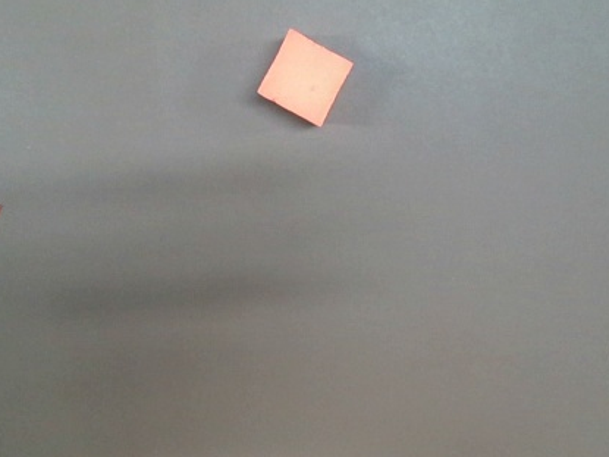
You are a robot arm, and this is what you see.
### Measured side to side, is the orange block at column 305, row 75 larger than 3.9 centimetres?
yes

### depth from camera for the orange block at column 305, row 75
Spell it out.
forty-eight centimetres

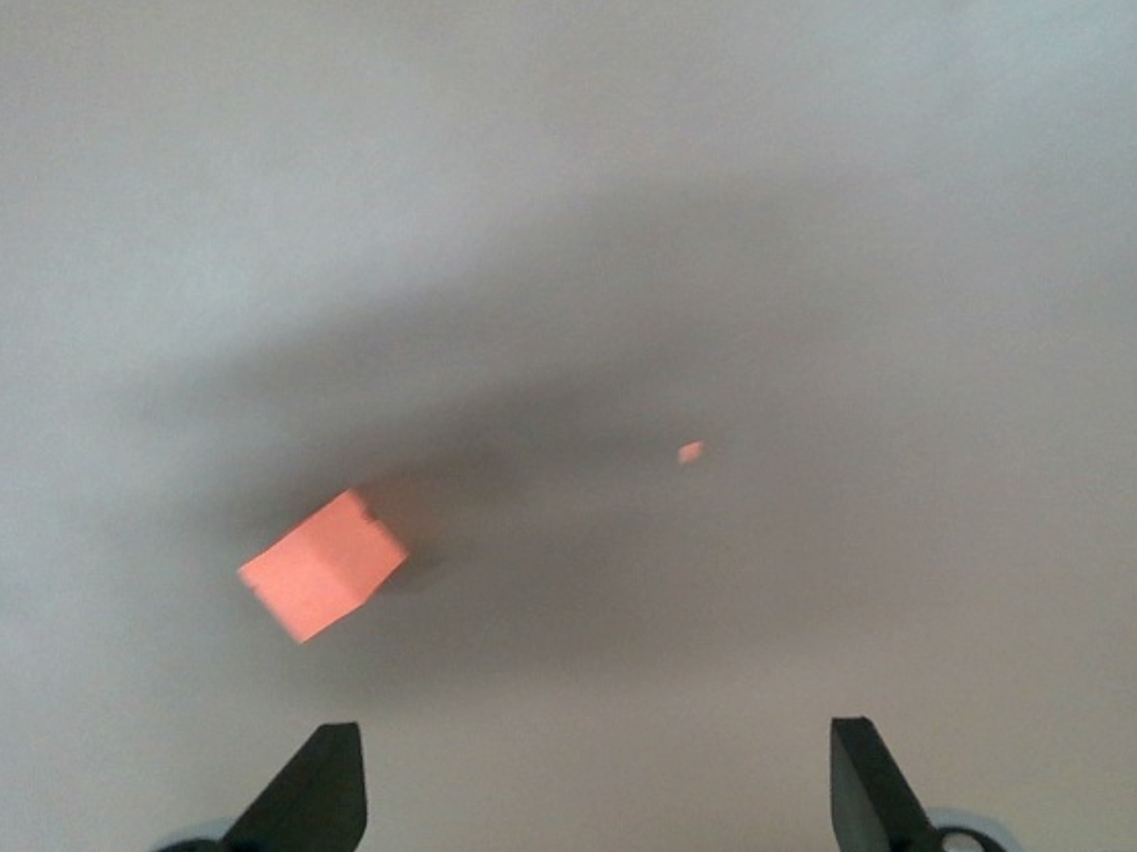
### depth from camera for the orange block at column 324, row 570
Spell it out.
forty-seven centimetres

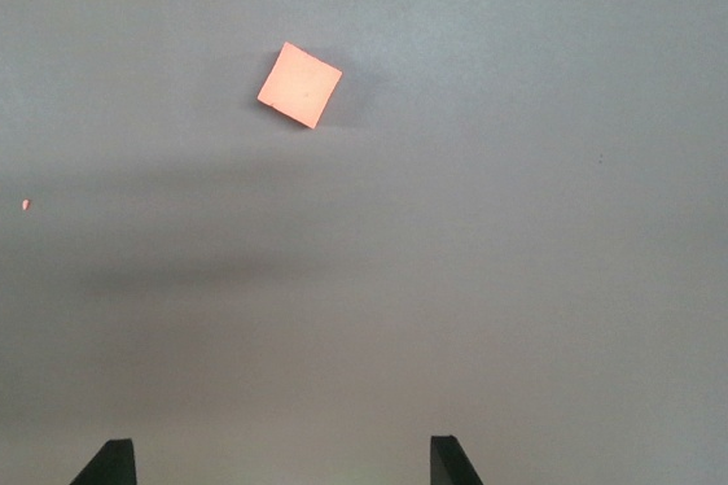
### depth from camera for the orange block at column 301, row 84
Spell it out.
forty-eight centimetres

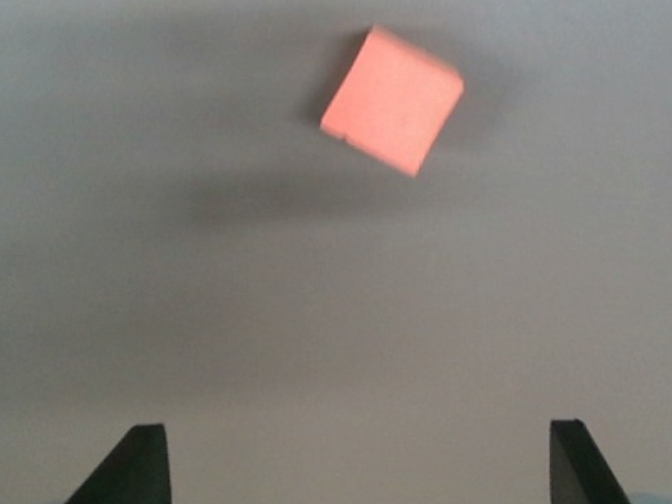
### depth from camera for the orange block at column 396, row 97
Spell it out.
thirty-seven centimetres

